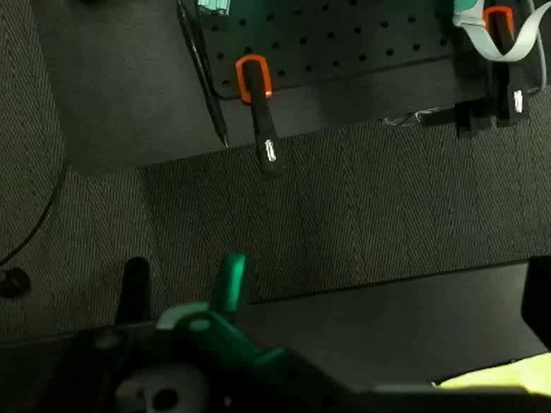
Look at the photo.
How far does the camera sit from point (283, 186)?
132.1 cm
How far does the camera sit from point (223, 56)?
48.9 cm
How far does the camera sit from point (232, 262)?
14.9 cm
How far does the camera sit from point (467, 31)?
44.8 cm
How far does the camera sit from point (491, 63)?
46.2 cm
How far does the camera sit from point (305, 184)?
131.9 cm
